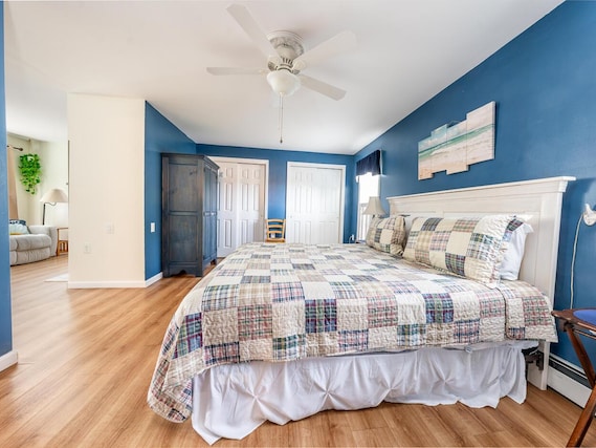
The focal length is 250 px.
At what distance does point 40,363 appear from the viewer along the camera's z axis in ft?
5.92

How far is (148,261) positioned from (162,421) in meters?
2.63

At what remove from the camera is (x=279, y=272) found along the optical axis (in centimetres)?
163

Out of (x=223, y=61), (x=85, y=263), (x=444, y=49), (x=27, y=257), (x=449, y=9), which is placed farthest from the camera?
(x=27, y=257)

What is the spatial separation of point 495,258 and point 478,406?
2.74 ft

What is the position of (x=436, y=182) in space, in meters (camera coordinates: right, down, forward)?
(1.50, -0.45, 2.67)

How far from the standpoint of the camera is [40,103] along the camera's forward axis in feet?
11.8

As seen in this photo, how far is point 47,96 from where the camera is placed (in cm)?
333

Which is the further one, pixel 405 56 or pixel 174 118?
pixel 174 118

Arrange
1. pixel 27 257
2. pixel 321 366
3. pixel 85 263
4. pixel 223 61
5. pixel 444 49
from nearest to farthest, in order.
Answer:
pixel 321 366, pixel 444 49, pixel 223 61, pixel 85 263, pixel 27 257

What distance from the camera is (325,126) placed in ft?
12.7

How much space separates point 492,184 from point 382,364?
5.49 feet

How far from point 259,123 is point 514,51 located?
3032mm

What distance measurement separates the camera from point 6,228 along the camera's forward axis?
71.0 inches

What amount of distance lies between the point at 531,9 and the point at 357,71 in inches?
48.1

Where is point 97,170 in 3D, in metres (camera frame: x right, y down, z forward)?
(-2.49, -0.67, 3.33)

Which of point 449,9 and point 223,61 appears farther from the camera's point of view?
point 223,61

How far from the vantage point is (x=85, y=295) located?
3153 mm

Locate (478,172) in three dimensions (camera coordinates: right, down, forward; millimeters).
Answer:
(1576, -446, 2135)

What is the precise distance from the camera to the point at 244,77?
2535 millimetres

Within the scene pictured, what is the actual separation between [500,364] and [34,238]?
272 inches

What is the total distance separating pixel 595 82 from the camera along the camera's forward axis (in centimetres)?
131

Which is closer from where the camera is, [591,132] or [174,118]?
[591,132]
